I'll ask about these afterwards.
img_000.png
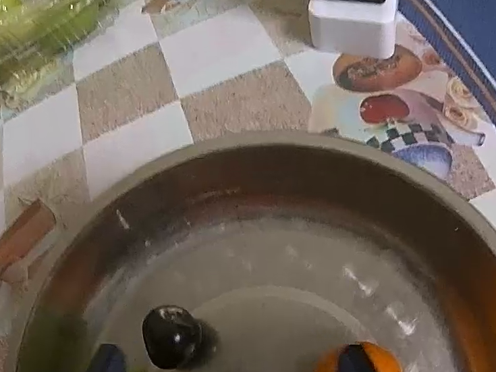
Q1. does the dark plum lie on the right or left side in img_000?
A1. Left.

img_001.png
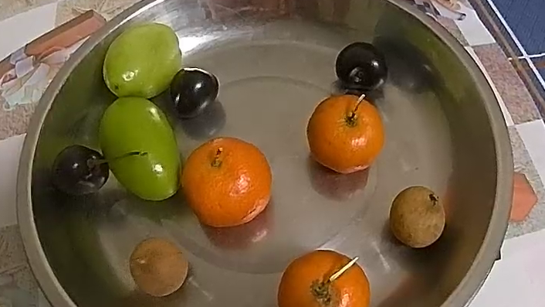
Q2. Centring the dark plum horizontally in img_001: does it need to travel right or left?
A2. Right.

